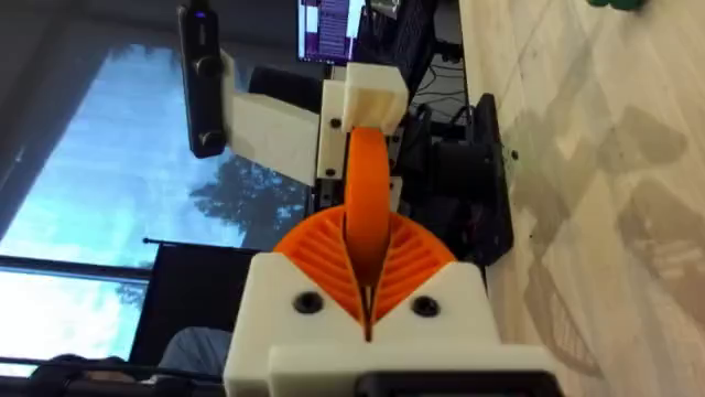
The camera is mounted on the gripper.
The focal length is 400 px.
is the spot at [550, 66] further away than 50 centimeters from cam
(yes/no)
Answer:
no
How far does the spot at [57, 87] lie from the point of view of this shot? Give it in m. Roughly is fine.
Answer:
~2.60 meters
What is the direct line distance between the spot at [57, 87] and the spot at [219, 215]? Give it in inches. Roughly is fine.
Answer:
~54 inches
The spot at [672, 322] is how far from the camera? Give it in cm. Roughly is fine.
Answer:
~21 centimeters
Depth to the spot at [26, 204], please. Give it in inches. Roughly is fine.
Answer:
~92 inches
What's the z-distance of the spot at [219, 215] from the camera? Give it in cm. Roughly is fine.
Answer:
~247 centimeters
